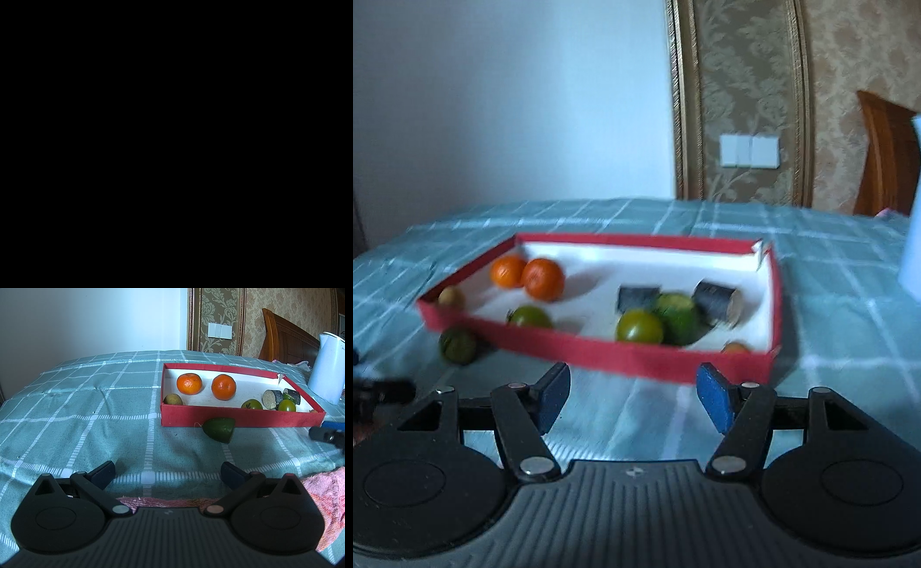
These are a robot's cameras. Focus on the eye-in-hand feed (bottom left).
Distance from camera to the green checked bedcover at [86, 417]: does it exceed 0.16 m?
Yes
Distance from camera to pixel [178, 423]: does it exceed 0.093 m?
Yes
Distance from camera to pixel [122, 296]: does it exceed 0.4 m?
Yes
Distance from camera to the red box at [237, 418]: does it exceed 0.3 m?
No
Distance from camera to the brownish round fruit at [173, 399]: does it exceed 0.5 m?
No
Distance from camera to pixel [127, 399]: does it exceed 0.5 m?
No
